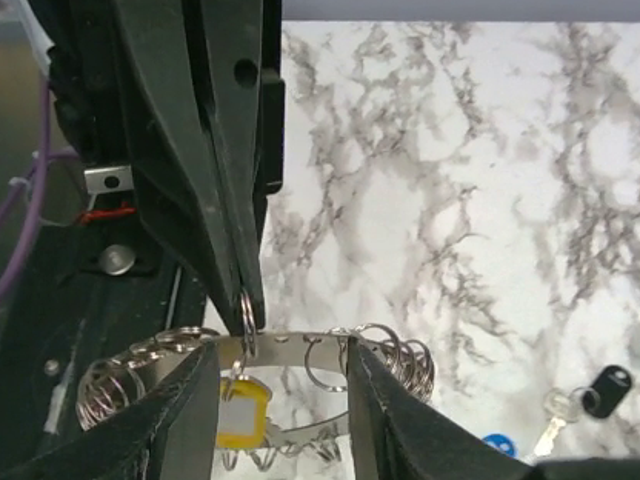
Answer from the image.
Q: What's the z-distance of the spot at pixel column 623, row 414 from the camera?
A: The depth is 0.413 meters.
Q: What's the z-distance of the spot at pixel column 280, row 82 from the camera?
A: The depth is 0.232 meters.
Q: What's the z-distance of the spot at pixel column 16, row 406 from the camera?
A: The depth is 0.424 meters.
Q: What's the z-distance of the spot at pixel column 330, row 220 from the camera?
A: The depth is 0.523 meters.
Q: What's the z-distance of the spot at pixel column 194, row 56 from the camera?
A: The depth is 0.198 meters.
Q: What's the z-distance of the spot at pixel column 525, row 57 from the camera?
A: The depth is 0.646 meters.
